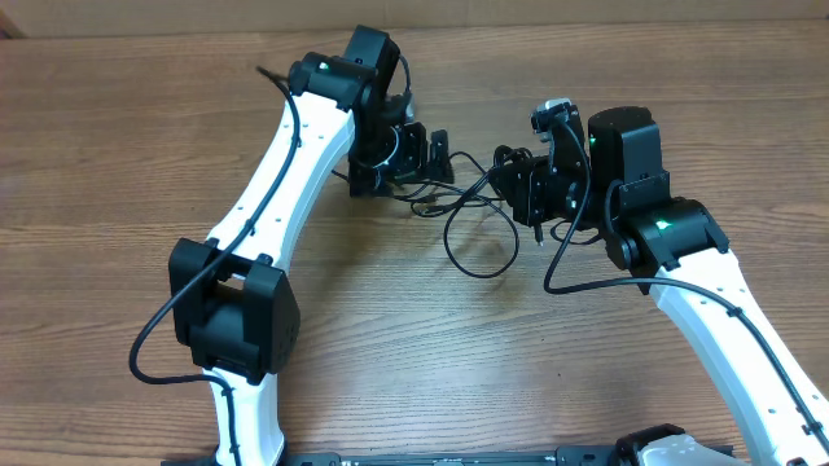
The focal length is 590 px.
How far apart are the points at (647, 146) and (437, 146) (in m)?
0.27
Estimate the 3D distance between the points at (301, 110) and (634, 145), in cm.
30.4
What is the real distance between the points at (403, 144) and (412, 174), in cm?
3.8
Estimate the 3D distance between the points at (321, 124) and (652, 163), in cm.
30.4
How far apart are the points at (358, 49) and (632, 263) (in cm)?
36.0
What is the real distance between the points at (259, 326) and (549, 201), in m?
0.34
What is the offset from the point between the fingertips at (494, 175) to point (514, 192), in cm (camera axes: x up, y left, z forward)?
-2.3, -2.1, -2.7
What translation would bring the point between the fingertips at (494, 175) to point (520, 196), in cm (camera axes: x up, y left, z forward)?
-2.8, -2.7, -3.1
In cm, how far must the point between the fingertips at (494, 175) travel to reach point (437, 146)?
8.1
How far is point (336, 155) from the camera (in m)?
0.56
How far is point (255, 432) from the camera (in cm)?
60.4
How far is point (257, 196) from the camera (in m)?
0.50
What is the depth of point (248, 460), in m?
0.64
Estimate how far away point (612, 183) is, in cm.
57.0
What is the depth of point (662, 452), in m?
0.64
